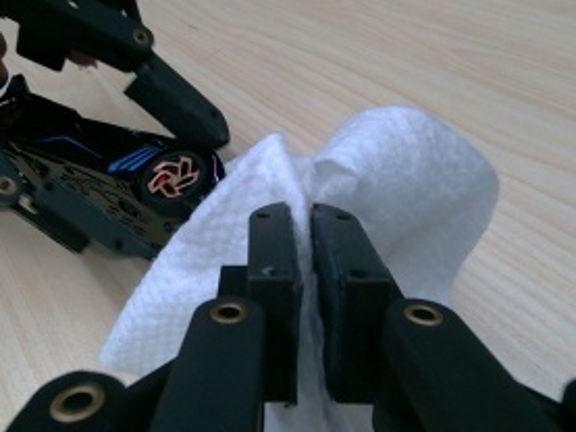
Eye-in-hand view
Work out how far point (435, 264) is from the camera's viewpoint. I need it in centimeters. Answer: about 14.7 centimeters
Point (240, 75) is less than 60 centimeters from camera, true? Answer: yes
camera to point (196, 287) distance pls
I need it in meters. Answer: about 0.103 meters
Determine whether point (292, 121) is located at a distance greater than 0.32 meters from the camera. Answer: no
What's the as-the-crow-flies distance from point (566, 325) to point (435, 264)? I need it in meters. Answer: about 0.057 meters
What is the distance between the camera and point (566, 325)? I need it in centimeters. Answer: about 16.3 centimeters
